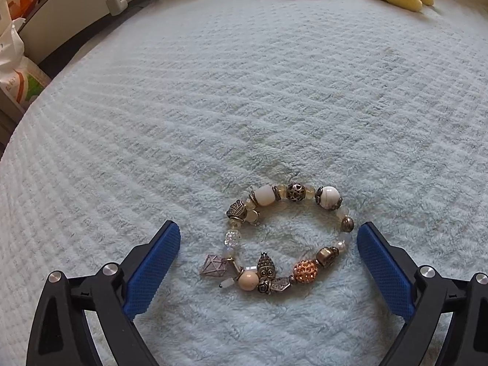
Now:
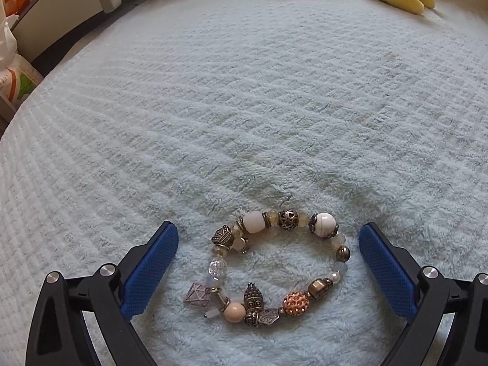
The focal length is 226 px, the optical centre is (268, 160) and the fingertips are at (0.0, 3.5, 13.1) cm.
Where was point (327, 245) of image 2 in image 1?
[332, 217]
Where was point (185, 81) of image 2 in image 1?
[198, 76]
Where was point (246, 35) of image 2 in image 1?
[252, 34]
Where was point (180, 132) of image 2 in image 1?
[196, 121]
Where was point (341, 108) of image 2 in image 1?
[343, 97]
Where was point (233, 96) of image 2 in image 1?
[244, 89]
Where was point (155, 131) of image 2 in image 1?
[172, 121]
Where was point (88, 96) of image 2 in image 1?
[101, 93]
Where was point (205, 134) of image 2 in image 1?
[219, 121]
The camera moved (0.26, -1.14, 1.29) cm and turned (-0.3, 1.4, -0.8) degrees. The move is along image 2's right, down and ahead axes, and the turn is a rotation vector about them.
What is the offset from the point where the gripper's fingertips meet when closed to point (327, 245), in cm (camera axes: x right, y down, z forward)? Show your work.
Match in image 1: (332, 217)
Lens distortion: too large to triangulate
Depth ≈ 9.7 cm
Right of the camera ≈ 2.7 cm
Down from the camera ≈ 3.9 cm
Offset = (right, down, depth) − fingertips = (2.7, 3.9, 9.7) − (0.0, 3.5, 13.1) = (2.7, 0.4, -3.4) cm
Between the fingers? maybe
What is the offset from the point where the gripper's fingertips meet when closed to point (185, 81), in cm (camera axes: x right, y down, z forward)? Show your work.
Match in image 1: (198, 76)
Lens distortion: too large to triangulate
Depth ≈ 18.7 cm
Right of the camera ≈ -7.6 cm
Down from the camera ≈ -7.3 cm
Offset = (right, down, depth) − fingertips = (-7.6, -7.3, 18.7) − (0.0, 3.5, 13.1) = (-7.6, -10.8, 5.6) cm
Between the fingers? no
